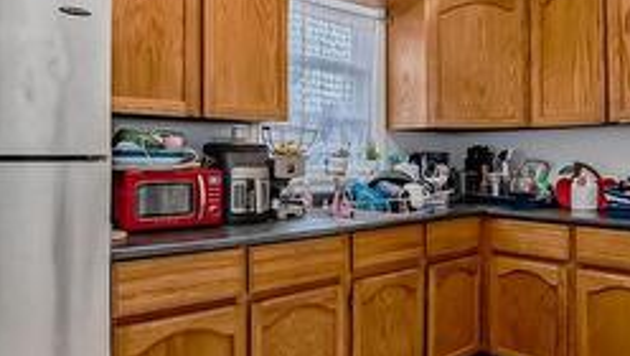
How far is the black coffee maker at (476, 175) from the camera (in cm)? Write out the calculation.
Endpoints: (479, 144), (476, 197)
Real span ≈ 34.3 cm
Apparent span = √((479 − 476)² + (197 − 144)²) = 53 px
Focal length ≈ 560 px
Depth = focal length × real span ÷ apparent span = 560 × 34.3 ÷ 53 = 362.4 cm
